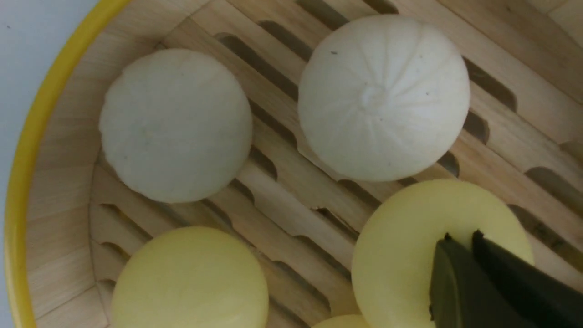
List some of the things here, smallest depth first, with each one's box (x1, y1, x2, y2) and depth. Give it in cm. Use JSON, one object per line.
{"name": "yellow bun", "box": [352, 180, 533, 328], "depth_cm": 12.1}
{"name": "yellow bun", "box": [112, 227, 269, 328], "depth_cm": 13.9}
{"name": "bamboo steamer basket", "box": [5, 0, 583, 328], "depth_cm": 16.8}

